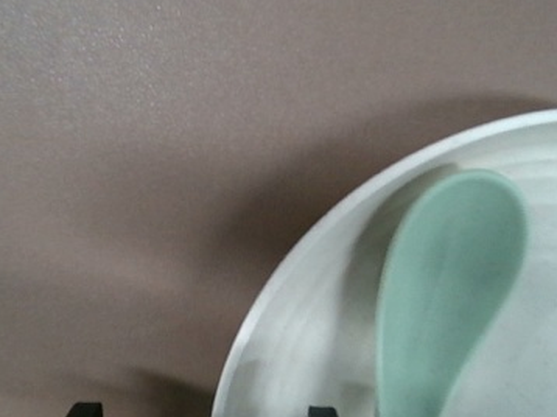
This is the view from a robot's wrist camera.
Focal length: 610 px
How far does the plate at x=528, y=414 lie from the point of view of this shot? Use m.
0.19 m.
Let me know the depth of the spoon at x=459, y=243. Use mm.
169 mm.
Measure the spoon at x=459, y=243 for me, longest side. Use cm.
7 cm.
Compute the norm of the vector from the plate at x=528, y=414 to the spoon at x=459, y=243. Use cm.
6 cm.
